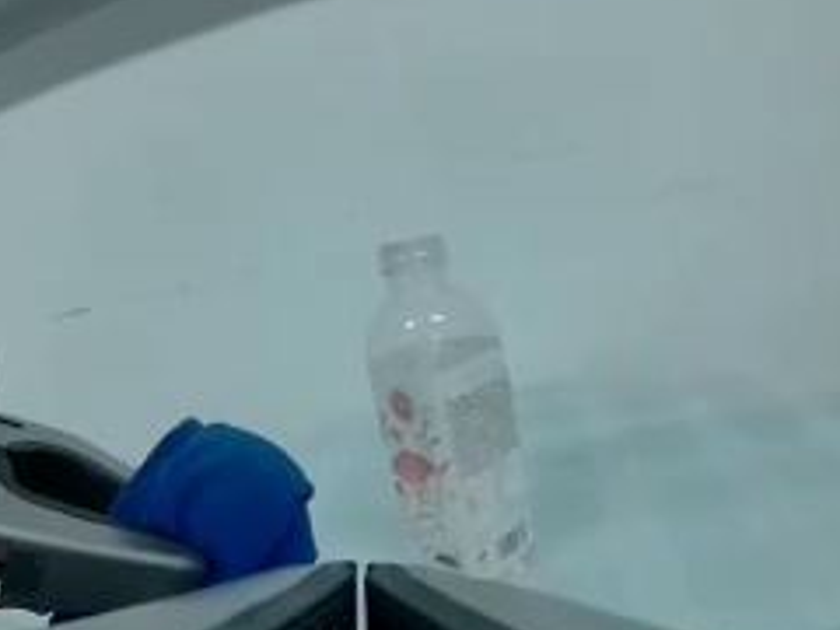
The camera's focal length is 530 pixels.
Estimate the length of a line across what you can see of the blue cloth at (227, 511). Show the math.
Real span ~ 4.9 cm
Endpoints: (202, 551), (269, 445)
Apparent span = sqrt((269 - 202)**2 + (551 - 445)**2) = 125 px
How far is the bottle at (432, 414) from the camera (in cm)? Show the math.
Real span ~ 8.0 cm
Endpoints: (383, 425), (513, 397)
Apparent span = sqrt((513 - 383)**2 + (425 - 397)**2) = 133 px
Distance from the camera = focal length * real span / apparent span = 530 * 8.0 / 133 = 31.9 cm
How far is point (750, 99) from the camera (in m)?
0.614
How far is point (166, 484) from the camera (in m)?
0.186
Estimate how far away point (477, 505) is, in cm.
29.6
